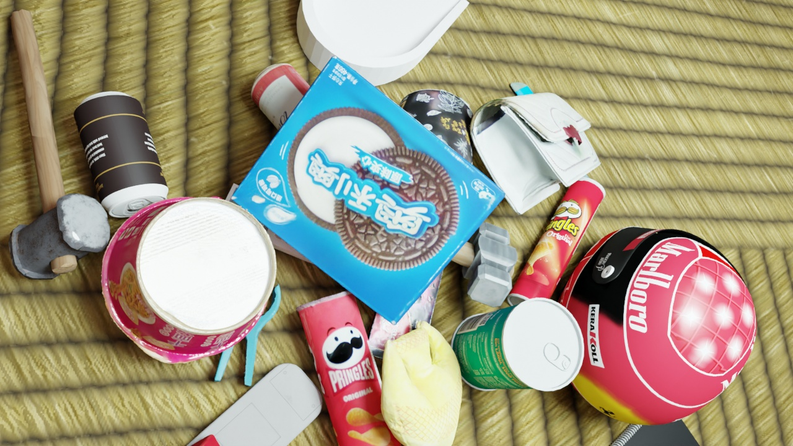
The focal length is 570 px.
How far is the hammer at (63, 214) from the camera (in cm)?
62.3
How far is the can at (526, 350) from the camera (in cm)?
68.1
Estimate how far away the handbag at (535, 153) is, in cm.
75.5
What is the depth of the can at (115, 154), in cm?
64.0
